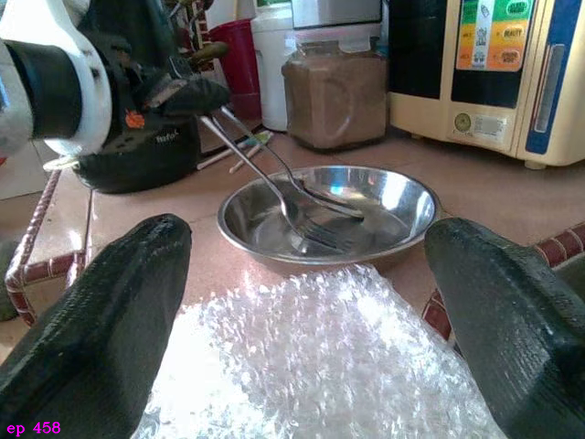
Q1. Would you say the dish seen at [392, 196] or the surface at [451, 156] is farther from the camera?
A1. The surface at [451, 156]

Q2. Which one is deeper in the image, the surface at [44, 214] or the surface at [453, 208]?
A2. The surface at [44, 214]

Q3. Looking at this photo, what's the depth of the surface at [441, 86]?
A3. 38.9 cm

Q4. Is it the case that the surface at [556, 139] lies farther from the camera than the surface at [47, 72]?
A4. Yes

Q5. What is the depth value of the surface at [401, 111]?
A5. 45.2 cm

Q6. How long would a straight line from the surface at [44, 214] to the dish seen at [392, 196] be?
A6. 36.0 cm

